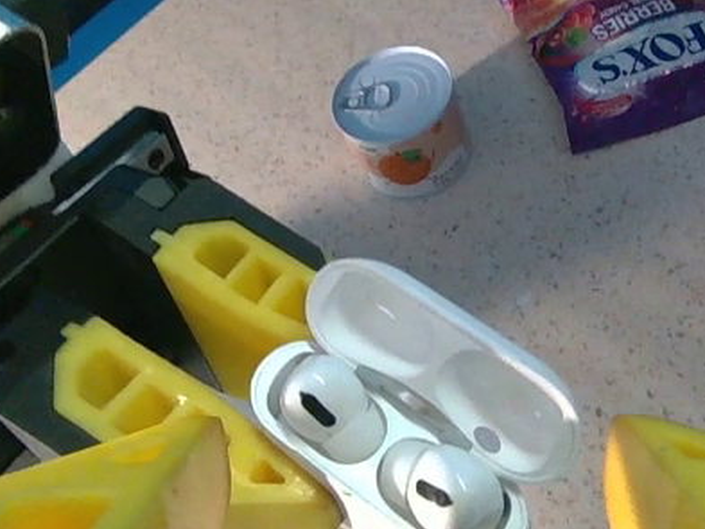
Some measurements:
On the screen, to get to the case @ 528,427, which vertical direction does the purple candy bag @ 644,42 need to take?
Down.
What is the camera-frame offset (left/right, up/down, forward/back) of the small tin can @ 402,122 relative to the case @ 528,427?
Left: 2.4 cm, up: 8.3 cm, forward: 27.7 cm.
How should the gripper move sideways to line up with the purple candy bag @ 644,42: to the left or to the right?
Right.
